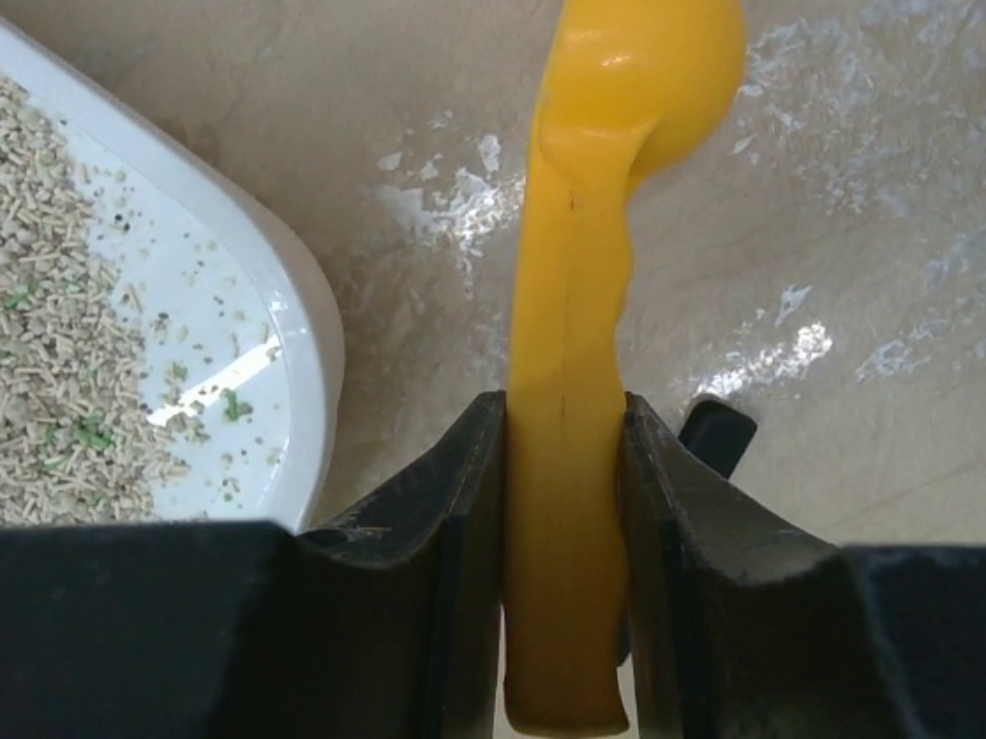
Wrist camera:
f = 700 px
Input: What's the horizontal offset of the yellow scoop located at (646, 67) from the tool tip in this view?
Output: Right: 0.6 inches
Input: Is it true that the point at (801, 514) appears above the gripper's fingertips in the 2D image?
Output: No
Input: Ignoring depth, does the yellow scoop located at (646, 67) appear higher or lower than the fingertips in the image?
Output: Higher
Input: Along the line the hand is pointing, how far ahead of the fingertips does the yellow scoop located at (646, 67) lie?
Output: 1.8 inches
